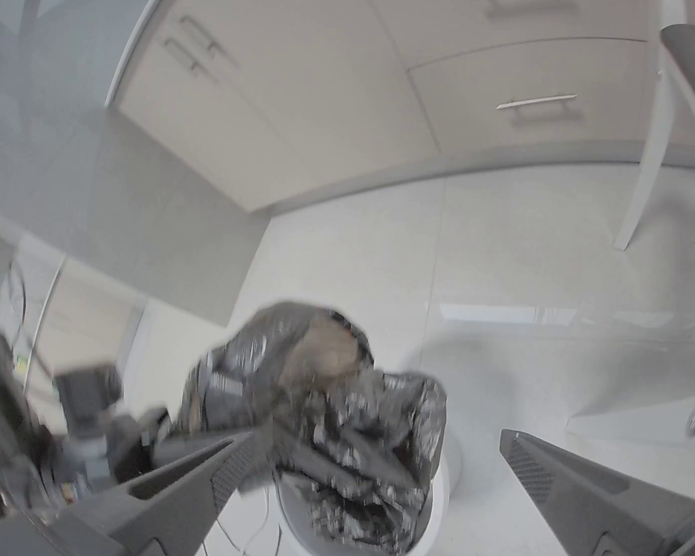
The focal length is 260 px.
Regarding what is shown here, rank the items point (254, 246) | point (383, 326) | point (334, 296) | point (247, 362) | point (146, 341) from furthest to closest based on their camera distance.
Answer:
point (146, 341) → point (254, 246) → point (334, 296) → point (383, 326) → point (247, 362)

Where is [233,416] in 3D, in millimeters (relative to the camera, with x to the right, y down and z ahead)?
(-74, 85, 142)

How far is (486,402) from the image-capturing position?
38.6 cm

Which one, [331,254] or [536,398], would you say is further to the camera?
[331,254]

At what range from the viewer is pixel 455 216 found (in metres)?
0.613

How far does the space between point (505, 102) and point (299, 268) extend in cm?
72.4

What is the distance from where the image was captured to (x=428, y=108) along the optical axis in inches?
19.12

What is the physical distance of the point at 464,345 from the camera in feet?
1.506

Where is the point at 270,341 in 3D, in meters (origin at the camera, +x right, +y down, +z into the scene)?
(-0.055, 0.044, 0.177)

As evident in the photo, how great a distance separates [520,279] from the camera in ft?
1.485

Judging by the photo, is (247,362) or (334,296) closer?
(247,362)

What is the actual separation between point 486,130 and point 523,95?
0.372 feet

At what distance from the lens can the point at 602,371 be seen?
0.962ft

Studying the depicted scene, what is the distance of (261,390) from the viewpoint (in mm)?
159

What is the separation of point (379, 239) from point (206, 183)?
0.691 metres

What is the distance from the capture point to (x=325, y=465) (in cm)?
16.5

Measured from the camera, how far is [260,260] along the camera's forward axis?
3.370 feet

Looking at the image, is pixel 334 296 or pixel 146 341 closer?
pixel 334 296

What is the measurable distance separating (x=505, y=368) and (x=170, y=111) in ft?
3.500

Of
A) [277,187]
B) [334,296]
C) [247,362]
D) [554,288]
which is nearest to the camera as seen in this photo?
[247,362]

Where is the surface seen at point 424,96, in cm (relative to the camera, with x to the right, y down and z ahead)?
(15.0, -37.8, 46.4)

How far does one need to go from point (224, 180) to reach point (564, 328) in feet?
3.545

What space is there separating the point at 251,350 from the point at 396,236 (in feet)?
1.899
